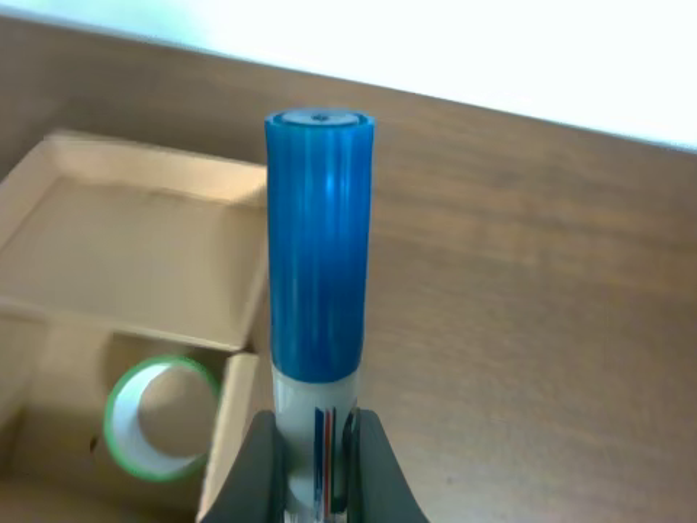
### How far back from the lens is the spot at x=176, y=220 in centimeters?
36.1 cm

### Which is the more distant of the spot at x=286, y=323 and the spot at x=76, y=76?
The spot at x=76, y=76

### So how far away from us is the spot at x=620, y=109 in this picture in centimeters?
43.5 cm

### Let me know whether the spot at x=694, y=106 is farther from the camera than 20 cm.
Yes

